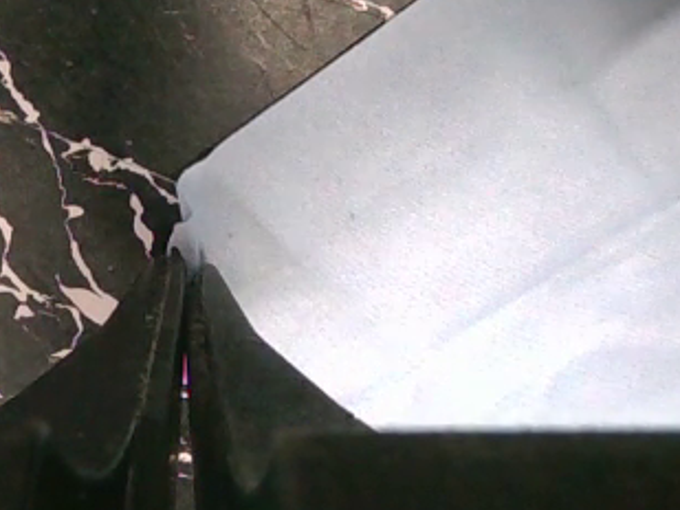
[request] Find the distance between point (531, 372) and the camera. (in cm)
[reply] Relative to the camera, point (531, 372) sits at a depth of 17.9 centimeters.
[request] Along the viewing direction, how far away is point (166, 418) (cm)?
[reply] The estimated depth of point (166, 418) from the camera is 9.6 centimeters.
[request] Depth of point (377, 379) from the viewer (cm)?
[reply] In camera coordinates, point (377, 379) has a depth of 17.3 centimeters.
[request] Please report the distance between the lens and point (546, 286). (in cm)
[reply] Point (546, 286) sits 16.7 centimeters from the camera.
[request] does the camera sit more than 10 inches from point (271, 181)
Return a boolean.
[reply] false
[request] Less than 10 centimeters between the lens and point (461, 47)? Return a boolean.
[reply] false
